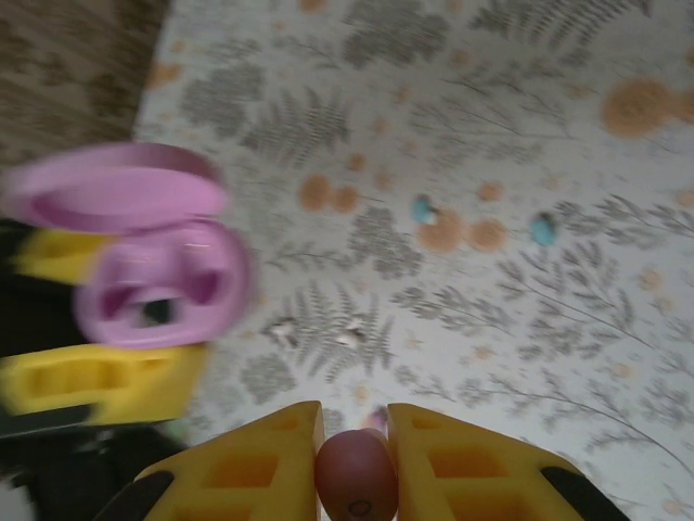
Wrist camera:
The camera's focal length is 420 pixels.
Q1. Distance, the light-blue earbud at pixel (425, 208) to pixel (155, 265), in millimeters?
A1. Looks like 288 millimeters.

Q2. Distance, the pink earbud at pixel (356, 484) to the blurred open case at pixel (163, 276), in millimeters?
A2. Looks like 94 millimeters.

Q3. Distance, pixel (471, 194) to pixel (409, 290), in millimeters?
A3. Looks like 101 millimeters.

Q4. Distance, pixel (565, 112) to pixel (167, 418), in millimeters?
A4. Looks like 354 millimeters.

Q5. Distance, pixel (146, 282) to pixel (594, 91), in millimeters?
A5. Looks like 354 millimeters.

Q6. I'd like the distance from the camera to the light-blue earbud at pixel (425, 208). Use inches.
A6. Roughly 15.3 inches from the viewpoint.

